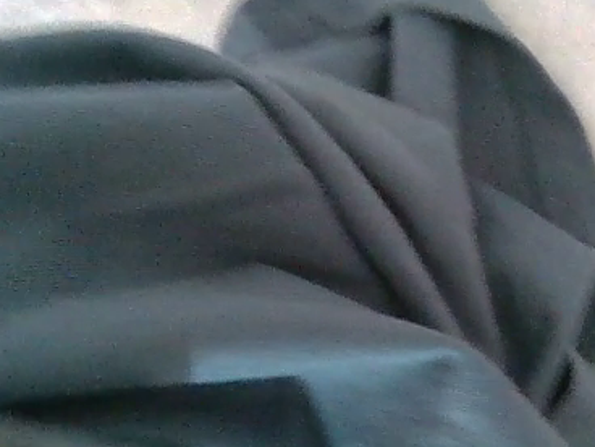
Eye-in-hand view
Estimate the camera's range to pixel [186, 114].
Estimated at 4.5 in.
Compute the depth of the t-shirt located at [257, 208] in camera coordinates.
Roughly 4.6 in.
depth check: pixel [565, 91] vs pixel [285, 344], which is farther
Pixel [565, 91] is further away.
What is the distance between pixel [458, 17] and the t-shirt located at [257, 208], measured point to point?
I'd say 4.0 in.
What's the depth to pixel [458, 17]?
It's roughly 7.2 in from the lens.
